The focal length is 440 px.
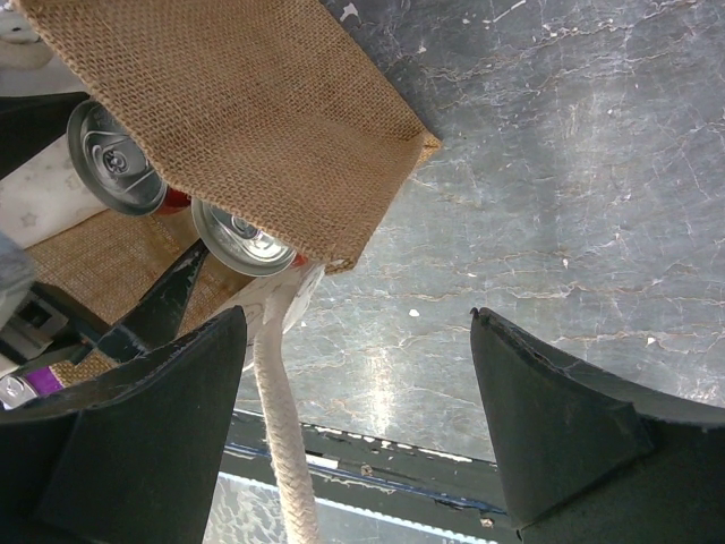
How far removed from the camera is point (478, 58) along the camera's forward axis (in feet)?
0.78

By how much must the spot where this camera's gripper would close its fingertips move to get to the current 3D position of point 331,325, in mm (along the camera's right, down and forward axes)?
(-24, 26, 215)

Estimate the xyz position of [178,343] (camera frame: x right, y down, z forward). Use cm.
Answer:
(-4.5, 1.7, 10.9)

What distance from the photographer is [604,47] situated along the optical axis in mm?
218

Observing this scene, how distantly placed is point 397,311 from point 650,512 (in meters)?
0.28

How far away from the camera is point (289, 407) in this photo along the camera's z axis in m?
0.14

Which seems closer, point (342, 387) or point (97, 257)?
point (97, 257)

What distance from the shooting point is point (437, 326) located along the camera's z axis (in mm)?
333

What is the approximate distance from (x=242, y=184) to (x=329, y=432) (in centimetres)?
34.2

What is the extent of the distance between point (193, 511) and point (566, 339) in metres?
0.27

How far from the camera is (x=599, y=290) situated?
0.924ft

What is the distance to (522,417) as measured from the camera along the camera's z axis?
10.3cm

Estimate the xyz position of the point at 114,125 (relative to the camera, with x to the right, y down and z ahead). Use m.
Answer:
(-0.108, -0.065, 0.191)

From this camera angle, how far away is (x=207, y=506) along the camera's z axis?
0.368 feet

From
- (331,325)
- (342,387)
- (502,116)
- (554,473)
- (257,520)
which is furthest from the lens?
(257,520)

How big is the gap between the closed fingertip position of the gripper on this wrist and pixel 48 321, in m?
0.13

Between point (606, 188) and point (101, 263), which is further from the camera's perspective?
point (101, 263)

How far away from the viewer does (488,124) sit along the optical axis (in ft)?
0.83

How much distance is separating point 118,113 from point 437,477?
1.314 feet

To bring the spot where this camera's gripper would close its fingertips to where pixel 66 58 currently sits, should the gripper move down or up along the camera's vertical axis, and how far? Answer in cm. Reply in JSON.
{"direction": "up", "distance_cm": 8.0}

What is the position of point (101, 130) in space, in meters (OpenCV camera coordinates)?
(-0.116, -0.064, 0.196)

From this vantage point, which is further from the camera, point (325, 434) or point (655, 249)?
point (325, 434)

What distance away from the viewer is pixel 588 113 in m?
0.23

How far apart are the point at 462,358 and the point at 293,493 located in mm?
233

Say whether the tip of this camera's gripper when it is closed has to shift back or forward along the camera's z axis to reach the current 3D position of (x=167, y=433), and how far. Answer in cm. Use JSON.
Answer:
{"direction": "back", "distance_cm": 6.1}

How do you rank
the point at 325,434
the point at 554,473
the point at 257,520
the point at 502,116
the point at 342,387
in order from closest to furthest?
the point at 554,473
the point at 502,116
the point at 342,387
the point at 325,434
the point at 257,520

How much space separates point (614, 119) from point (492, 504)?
1.139 ft
